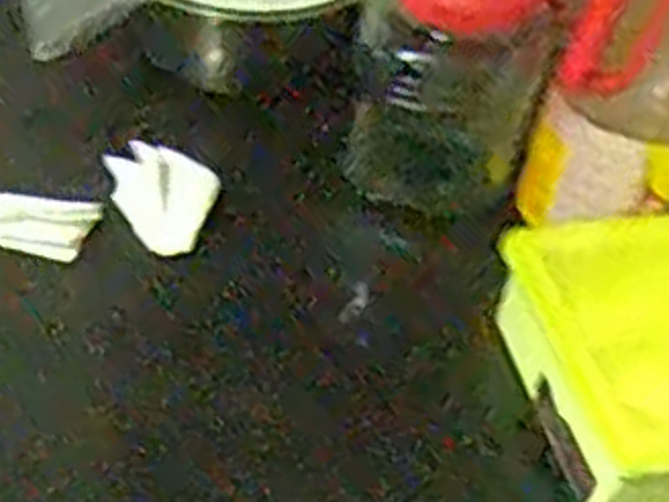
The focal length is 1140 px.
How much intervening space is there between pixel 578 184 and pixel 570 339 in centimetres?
10.4

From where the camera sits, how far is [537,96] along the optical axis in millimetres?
768

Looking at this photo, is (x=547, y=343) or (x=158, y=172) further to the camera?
(x=158, y=172)

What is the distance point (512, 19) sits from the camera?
2.475ft

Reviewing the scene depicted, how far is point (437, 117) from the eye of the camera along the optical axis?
0.77 m

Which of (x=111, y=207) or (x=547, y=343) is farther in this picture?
(x=111, y=207)

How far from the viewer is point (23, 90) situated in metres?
0.82

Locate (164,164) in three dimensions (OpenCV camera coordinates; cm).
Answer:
(-11.6, -5.9, 77.6)

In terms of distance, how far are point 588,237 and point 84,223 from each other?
1.017ft

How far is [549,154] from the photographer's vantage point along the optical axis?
2.437 feet

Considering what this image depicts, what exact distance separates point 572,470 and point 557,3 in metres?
0.29

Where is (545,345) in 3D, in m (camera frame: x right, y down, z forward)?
(0.116, 0.054, 0.678)

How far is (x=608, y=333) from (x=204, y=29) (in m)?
0.35

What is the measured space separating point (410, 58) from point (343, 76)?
5.5 cm

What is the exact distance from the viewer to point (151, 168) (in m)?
0.78

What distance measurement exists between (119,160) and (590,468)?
0.36m

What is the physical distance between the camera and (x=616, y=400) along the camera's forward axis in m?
0.66

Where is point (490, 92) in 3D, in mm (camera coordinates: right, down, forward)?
(95, -100, 769)

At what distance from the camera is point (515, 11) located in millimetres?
754

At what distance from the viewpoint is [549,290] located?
27.15 inches
